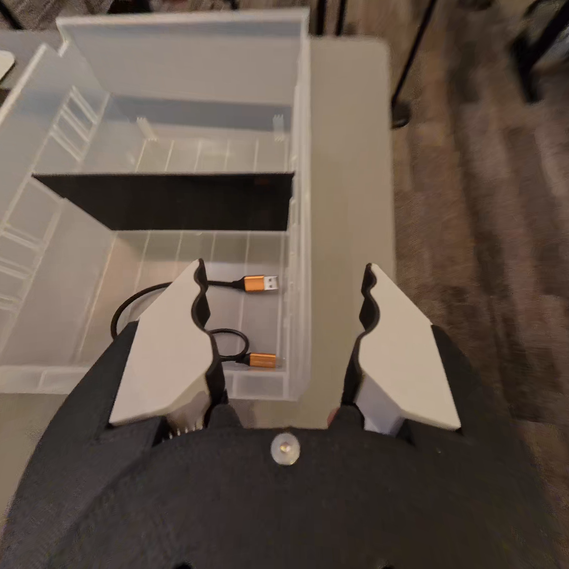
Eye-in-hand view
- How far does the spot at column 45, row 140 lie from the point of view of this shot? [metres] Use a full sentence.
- From the viewpoint of this photo, the spot at column 45, row 140 is 0.192m away.
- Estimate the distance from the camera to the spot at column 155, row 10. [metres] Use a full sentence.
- The spot at column 155, row 10 is at a depth of 1.851m.
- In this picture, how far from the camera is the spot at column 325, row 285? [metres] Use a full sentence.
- The depth at the spot at column 325, row 285 is 0.224m.
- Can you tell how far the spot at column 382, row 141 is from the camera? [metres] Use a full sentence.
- The distance from the camera to the spot at column 382, row 141 is 0.282m.
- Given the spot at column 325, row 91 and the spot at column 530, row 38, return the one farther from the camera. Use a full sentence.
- Comparing how far the spot at column 325, row 91 and the spot at column 530, row 38 are from the camera, the farther is the spot at column 530, row 38.
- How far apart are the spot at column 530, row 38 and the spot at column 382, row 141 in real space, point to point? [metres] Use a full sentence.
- The spot at column 382, row 141 lies at a distance from the spot at column 530, row 38 of about 2.270m.
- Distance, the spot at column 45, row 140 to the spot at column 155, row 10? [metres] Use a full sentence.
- A straight line from the spot at column 45, row 140 to the spot at column 155, row 10 would be 2.726m long.
